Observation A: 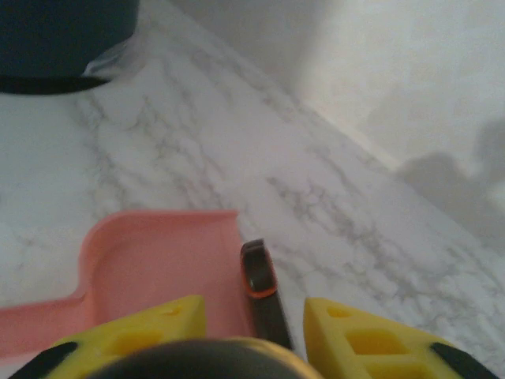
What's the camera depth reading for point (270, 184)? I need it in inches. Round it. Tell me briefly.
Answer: Estimated at 13 in.
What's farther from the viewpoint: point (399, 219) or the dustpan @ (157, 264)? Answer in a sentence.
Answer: The more distant is point (399, 219).
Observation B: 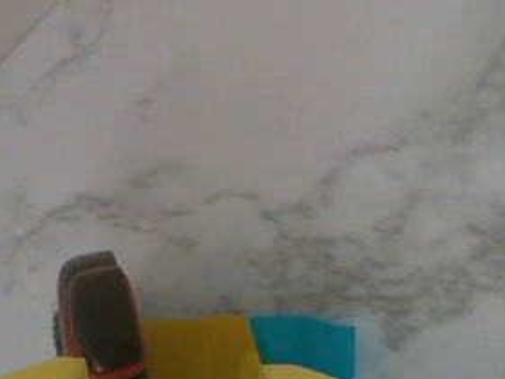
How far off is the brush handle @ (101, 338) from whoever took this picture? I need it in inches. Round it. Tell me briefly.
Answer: 6 in.
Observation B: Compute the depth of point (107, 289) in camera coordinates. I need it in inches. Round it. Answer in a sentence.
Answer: I'd estimate 6 in.
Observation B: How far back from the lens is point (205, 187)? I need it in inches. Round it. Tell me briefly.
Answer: 9 in from the camera.
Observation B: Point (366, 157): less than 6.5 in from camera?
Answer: no
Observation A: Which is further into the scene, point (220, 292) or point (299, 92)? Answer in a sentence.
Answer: That's point (299, 92).
